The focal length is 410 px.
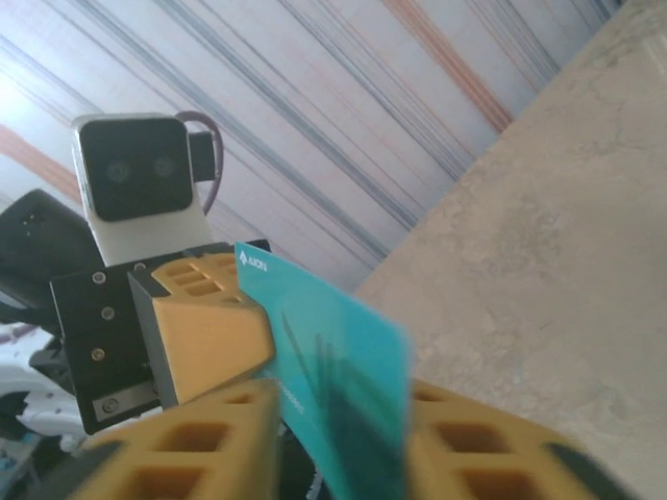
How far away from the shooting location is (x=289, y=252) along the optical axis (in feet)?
2.321

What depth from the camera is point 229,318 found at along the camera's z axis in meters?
0.122

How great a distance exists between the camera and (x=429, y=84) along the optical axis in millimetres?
643

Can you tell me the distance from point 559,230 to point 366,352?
1.340 ft

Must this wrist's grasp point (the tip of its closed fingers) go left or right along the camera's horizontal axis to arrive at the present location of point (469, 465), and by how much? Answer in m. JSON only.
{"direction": "right", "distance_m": 0.019}

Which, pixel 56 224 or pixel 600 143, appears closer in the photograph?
pixel 56 224

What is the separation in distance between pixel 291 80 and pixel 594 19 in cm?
48.8

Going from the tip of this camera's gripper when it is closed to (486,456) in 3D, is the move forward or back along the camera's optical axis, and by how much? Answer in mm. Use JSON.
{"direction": "back", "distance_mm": 34}

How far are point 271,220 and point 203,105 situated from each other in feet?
0.665

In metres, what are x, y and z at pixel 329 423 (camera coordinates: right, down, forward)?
(0.000, 0.041, 0.096)

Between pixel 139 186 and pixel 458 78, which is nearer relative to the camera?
pixel 139 186

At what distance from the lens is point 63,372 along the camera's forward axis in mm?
284

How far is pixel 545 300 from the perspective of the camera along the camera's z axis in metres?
0.376

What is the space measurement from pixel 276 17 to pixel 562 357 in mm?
552

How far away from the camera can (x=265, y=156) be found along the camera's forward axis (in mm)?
644

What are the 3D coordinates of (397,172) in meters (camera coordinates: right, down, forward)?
(0.111, -0.125, 0.685)

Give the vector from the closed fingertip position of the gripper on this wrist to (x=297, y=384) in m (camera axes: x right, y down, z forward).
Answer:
(-0.010, 0.003, 0.016)

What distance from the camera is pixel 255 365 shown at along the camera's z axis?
0.397ft

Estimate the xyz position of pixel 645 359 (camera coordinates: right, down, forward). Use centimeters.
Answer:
(21.9, 7.8, 28.3)

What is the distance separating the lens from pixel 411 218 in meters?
0.717

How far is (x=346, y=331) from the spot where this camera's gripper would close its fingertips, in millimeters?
20

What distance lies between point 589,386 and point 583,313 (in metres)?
0.065

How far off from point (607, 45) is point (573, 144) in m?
0.189

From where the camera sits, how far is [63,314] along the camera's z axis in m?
0.156

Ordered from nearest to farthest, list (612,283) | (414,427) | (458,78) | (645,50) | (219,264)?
(414,427) → (219,264) → (612,283) → (645,50) → (458,78)

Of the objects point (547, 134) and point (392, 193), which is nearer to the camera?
point (547, 134)

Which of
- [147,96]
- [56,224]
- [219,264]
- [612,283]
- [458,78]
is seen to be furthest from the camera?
[458,78]
